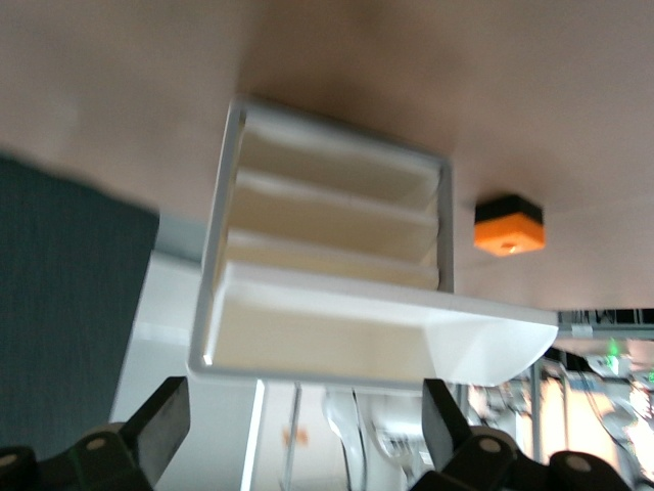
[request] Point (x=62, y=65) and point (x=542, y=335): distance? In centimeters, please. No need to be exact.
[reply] approx. 56 centimeters
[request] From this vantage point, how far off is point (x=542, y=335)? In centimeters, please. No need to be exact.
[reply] approx. 37 centimeters
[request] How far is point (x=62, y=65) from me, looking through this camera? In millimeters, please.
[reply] approx. 423 millimeters
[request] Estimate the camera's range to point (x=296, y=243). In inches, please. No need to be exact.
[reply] approx. 16 inches
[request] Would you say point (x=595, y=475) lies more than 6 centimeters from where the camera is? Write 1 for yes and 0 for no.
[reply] 1
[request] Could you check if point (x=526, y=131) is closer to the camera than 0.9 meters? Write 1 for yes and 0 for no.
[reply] 1
